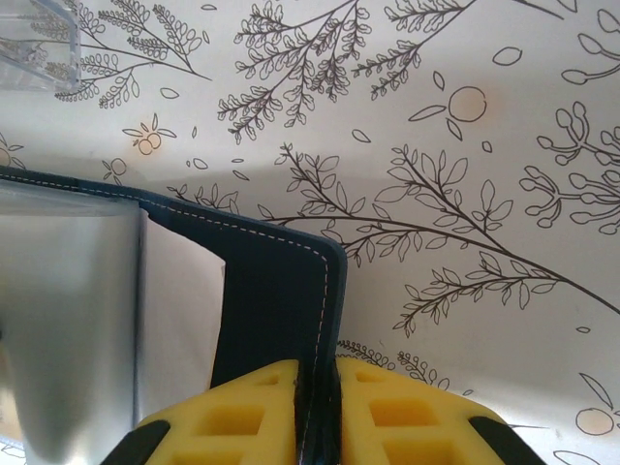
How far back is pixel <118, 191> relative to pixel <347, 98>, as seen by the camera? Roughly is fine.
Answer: 2 cm
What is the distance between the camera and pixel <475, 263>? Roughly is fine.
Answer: 10 cm
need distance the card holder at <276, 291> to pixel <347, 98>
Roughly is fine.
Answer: 6 cm
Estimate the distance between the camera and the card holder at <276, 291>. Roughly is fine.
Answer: 10 cm
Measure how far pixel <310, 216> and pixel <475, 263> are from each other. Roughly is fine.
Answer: 5 cm
